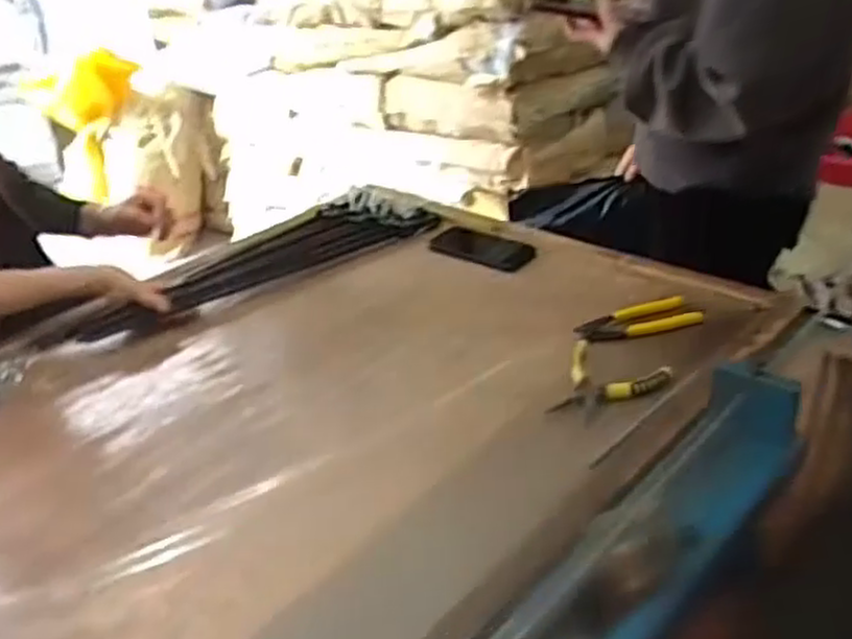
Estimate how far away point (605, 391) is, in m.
0.867
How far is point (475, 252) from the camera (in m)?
1.242
